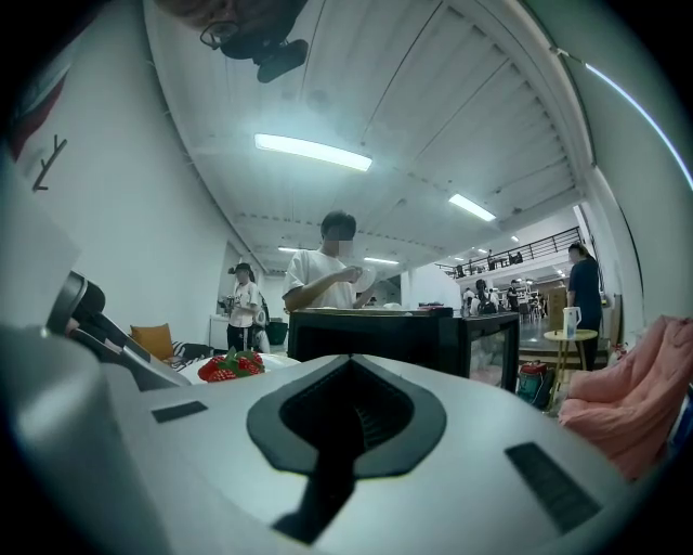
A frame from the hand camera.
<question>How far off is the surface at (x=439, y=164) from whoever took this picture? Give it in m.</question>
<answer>Roughly 1.725 m from the viewpoint.</answer>
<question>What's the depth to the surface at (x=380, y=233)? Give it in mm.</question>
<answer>That's 3747 mm.</answer>
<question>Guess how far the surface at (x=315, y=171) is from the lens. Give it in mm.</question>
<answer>Estimated at 2005 mm.</answer>
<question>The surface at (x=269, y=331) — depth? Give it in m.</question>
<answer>4.035 m, roughly.</answer>
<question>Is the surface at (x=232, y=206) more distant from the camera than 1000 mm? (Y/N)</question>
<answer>Y</answer>
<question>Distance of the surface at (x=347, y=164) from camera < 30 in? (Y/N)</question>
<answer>N</answer>
